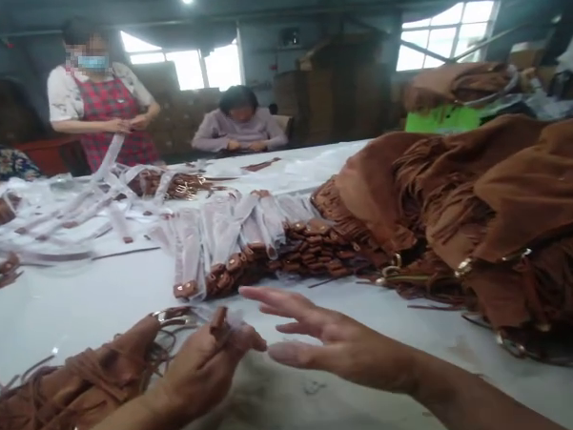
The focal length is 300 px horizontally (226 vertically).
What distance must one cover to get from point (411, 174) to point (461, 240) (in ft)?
0.621

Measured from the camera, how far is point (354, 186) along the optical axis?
0.562 meters

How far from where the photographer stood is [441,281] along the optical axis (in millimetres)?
460

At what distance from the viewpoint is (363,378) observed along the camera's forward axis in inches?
9.09

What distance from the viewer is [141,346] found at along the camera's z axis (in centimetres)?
32.1

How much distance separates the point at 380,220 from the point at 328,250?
101mm

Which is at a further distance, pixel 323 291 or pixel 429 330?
pixel 323 291

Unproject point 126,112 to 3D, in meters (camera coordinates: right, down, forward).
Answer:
(-0.853, -0.732, 1.488)

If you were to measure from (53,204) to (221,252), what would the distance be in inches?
31.36

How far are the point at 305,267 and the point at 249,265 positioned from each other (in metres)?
0.090

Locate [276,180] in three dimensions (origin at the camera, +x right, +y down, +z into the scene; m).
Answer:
(-0.043, -0.165, 1.095)

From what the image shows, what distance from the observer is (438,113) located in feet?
5.559

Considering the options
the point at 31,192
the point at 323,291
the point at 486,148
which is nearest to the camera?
the point at 323,291

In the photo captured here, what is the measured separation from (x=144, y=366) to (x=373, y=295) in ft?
1.106

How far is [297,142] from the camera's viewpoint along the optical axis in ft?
19.335

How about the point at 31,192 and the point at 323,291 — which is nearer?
the point at 323,291

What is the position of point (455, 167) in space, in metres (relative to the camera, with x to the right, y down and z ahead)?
(0.258, -0.100, 0.544)

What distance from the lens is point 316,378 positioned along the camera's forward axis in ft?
1.095

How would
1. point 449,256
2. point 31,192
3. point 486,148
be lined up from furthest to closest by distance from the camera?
point 31,192
point 486,148
point 449,256

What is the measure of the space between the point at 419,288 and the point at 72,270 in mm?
628

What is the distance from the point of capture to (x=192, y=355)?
24.3cm

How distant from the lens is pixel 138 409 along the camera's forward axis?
21.5 centimetres
